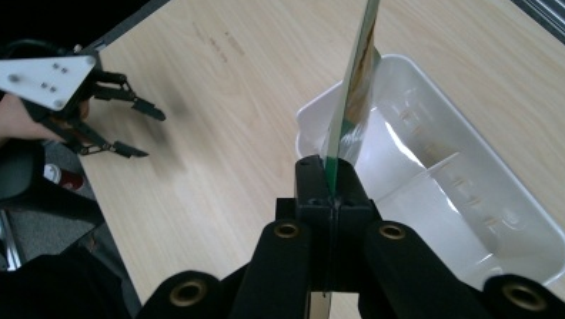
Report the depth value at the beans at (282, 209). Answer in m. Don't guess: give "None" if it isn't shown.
None
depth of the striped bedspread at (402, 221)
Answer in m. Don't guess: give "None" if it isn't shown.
None
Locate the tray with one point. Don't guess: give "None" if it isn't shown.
(530, 221)
